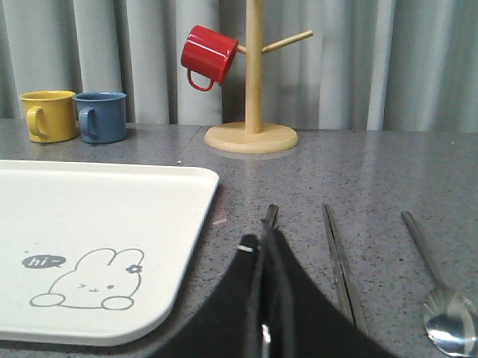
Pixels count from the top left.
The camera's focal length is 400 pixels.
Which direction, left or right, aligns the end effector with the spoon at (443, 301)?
Right for the spoon at (443, 301).
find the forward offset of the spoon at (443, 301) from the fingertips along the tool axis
Looks like 121 millimeters.
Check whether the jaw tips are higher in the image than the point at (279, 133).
No.
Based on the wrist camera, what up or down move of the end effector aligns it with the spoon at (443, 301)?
Nudge it 117 millimeters down.
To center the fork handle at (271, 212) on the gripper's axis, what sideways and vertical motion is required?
It's 10 millimeters right and 120 millimeters down.
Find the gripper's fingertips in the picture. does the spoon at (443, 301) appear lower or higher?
The spoon at (443, 301) is lower in the picture.
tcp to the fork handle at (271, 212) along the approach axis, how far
Approx. 248 millimeters.
